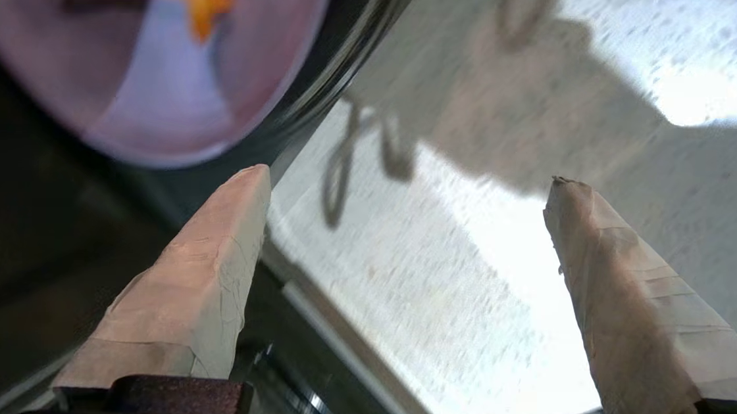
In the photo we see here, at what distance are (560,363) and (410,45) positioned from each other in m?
0.20

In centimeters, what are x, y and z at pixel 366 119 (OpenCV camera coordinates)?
(-0.1, -4.6, 22.5)

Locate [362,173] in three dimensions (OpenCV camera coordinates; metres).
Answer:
(-0.004, -0.019, 0.240)

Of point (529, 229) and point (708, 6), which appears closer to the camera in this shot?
point (708, 6)

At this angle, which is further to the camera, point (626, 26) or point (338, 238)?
point (338, 238)

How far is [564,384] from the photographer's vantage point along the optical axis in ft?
0.81

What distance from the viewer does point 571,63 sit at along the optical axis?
0.580ft

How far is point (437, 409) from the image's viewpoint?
11.82 inches

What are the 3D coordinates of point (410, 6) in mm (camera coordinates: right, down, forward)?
(19, -91, 192)

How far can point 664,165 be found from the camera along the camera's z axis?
0.588 feet

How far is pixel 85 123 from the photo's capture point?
211mm

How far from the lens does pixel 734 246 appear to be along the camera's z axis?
182 mm

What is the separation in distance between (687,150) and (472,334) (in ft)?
0.49

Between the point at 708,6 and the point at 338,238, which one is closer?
the point at 708,6

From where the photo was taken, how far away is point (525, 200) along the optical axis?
0.21m

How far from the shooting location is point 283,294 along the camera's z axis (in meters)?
0.30

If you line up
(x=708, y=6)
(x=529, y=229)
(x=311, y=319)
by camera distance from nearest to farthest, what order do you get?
1. (x=708, y=6)
2. (x=529, y=229)
3. (x=311, y=319)

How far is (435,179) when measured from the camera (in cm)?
22.3

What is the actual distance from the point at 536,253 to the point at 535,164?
4.9 centimetres

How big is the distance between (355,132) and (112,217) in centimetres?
15.4

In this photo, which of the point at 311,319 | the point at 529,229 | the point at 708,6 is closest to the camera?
the point at 708,6

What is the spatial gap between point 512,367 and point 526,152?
0.450ft

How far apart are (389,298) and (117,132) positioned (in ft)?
0.59
